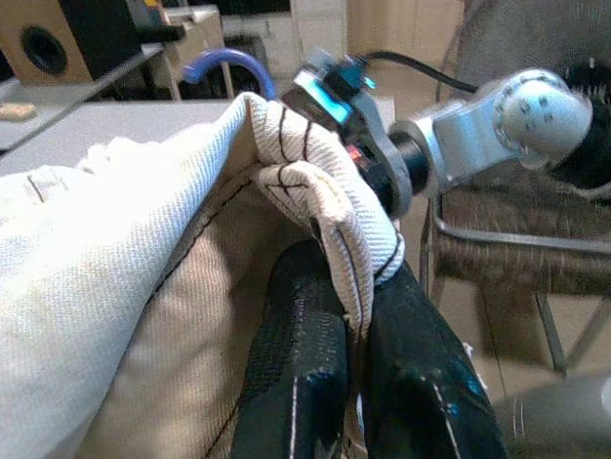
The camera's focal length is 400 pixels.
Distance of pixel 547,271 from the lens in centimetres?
~75.3 cm
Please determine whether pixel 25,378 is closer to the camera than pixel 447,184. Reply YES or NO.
YES
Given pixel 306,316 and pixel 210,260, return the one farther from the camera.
pixel 210,260
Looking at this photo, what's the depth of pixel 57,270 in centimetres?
~7.3 cm
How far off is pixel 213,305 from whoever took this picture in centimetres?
~8.5 cm
